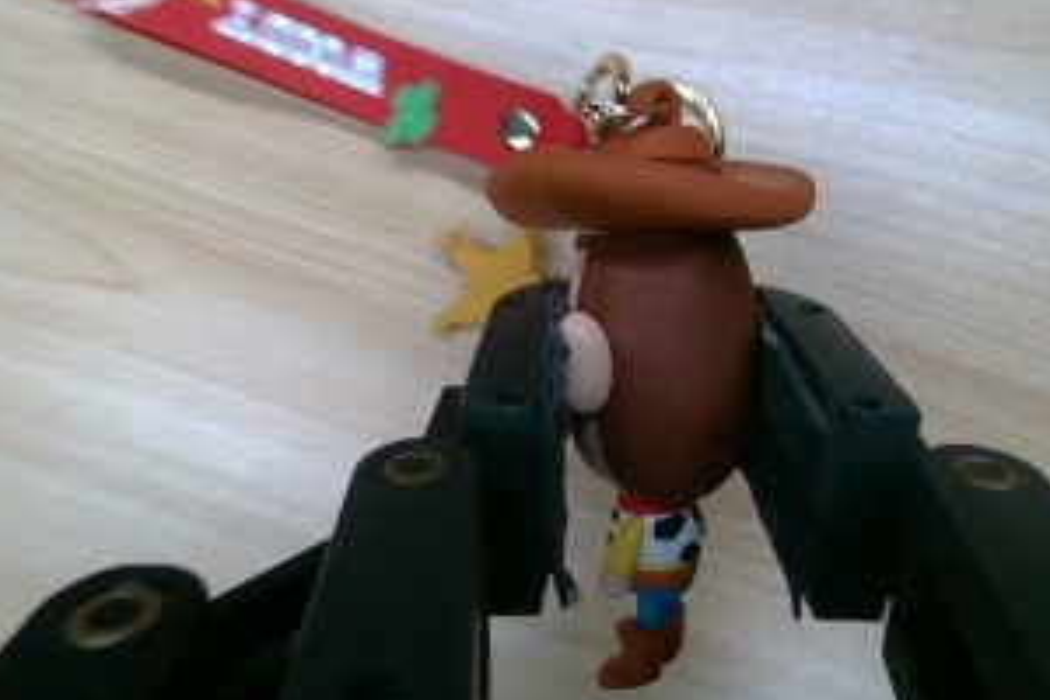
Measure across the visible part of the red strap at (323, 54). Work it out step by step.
Physical span ≈ 1.6 cm
Opposite edges: (307, 97), (338, 19)
Span in the image = sqrt((338 - 307)^2 + (97 - 19)^2) = 84 px
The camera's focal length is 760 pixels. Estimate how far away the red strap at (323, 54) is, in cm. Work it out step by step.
Depth = focal length * physical span / span in the image = 760 * 1.6 / 84 = 14.5 cm
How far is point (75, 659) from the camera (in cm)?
5.2
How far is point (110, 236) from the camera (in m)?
0.156
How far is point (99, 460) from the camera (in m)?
0.155
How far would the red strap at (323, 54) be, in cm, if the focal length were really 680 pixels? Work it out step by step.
Depth = focal length * physical span / span in the image = 680 * 1.6 / 84 = 13.0 cm
